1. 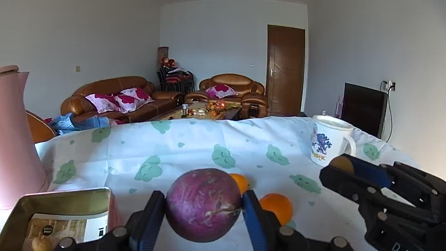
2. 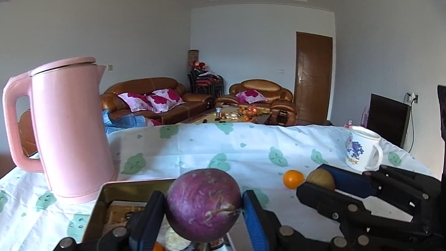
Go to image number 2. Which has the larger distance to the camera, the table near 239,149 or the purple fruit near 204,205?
the table
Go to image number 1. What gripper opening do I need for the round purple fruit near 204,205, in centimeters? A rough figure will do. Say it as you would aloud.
four centimetres
